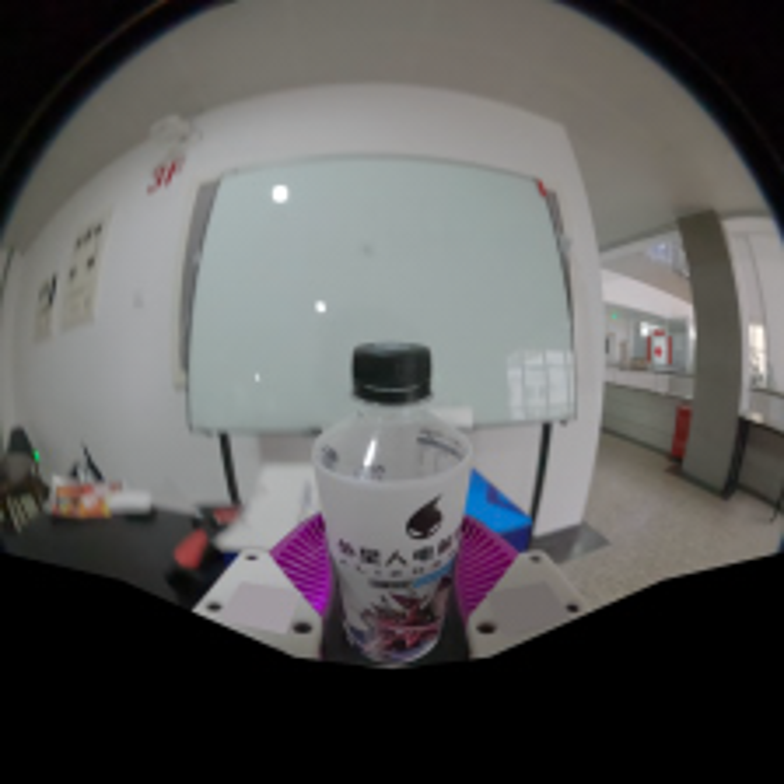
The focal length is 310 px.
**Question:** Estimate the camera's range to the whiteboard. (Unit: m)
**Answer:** 0.795 metres

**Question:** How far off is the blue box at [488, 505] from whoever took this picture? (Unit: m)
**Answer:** 0.404 metres

